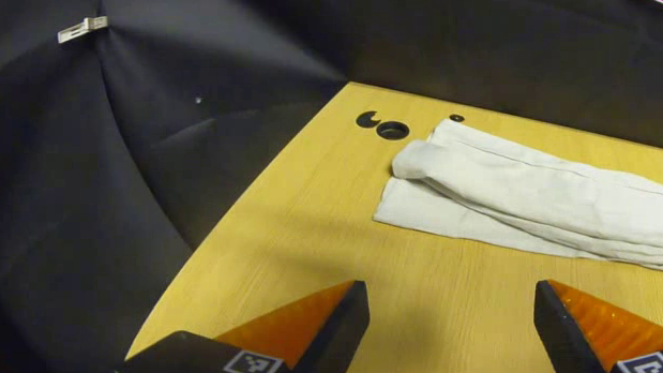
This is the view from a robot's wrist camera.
Question: Say the depth of the point at (x=363, y=5). Give it in centimeters.
Answer: Its depth is about 46.4 cm.

Question: Check which of the point at (x=452, y=245) and the point at (x=499, y=100) is farther from the camera.
Answer: Looks like the point at (x=499, y=100).

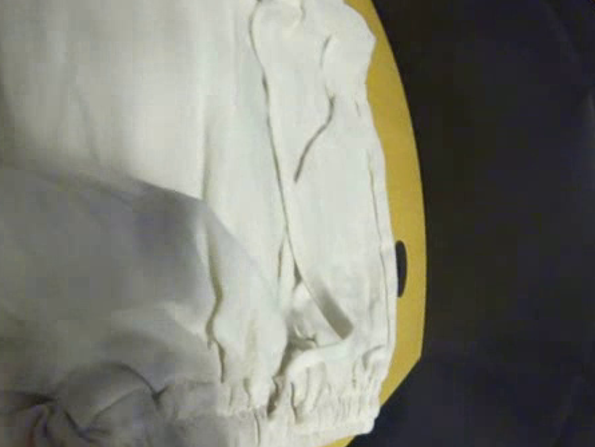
Question: Say the depth of the trousers @ (x=84, y=167). Give it in centimeters.
Answer: Its depth is about 11.0 cm.

Question: Check which of the point at (x=233, y=106) and the point at (x=82, y=277) is farther from the camera.
Answer: Looks like the point at (x=233, y=106).

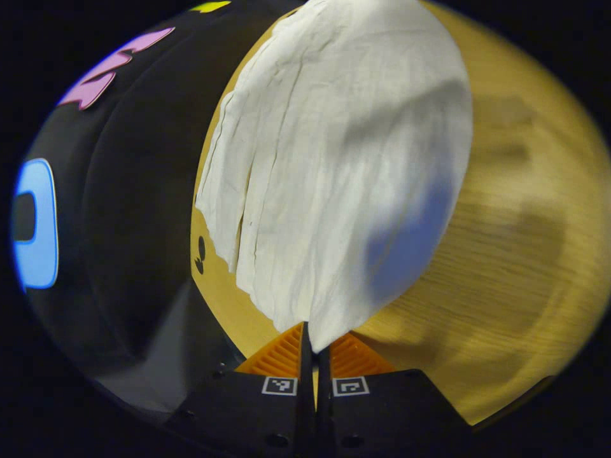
Question: Say the depth of the point at (x=204, y=113). Give it in centimeters.
Answer: Its depth is about 38.4 cm.

Question: Check which of the point at (x=396, y=309) and the point at (x=483, y=240) is farther from the camera.
Answer: Looks like the point at (x=396, y=309).

